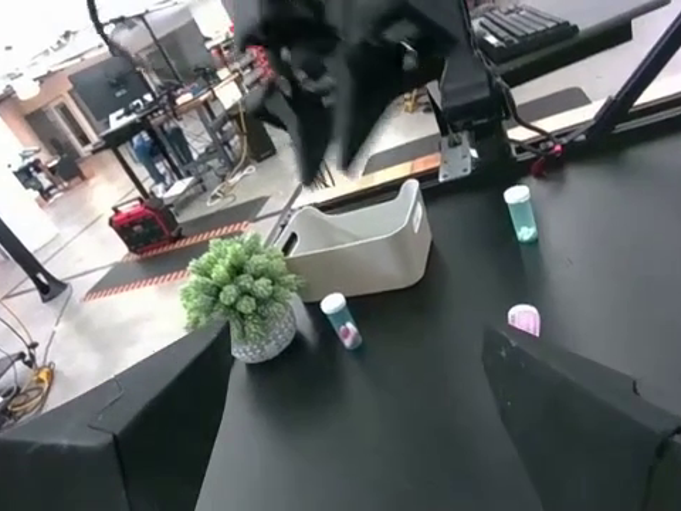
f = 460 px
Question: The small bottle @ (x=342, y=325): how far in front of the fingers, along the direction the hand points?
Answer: Roughly 34 cm ahead of the tips.

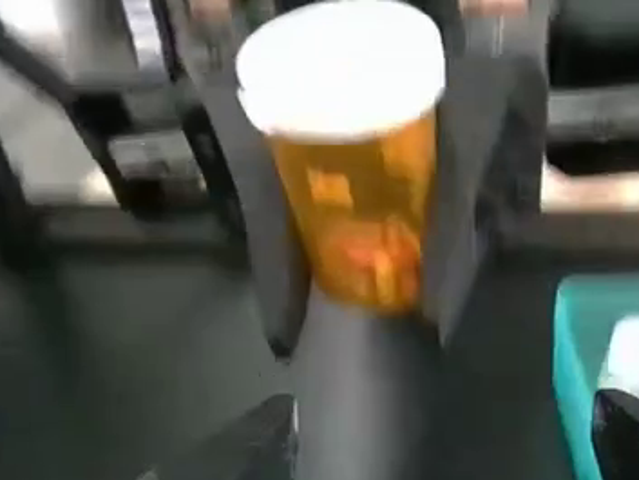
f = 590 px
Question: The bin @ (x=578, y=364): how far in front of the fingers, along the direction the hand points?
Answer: Roughly 20 cm ahead of the tips.

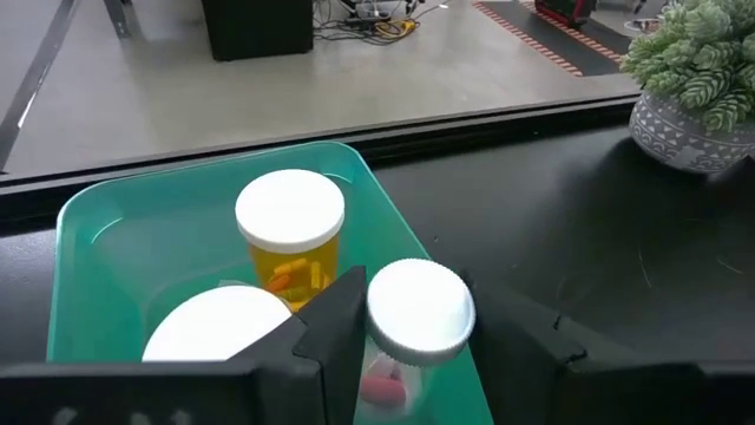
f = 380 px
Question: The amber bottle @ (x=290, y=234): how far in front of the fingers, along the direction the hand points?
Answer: Roughly 4 cm ahead of the tips.

